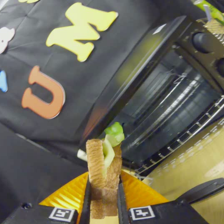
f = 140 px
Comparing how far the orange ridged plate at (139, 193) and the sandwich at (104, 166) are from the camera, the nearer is the orange ridged plate.
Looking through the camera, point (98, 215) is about 10 cm away.
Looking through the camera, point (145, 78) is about 18 cm away.
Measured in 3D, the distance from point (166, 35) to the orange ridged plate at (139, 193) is 21 cm.
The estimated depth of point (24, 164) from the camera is 70 cm.
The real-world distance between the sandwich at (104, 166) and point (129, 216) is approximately 7 cm.
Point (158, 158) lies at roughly 25 cm from the camera.
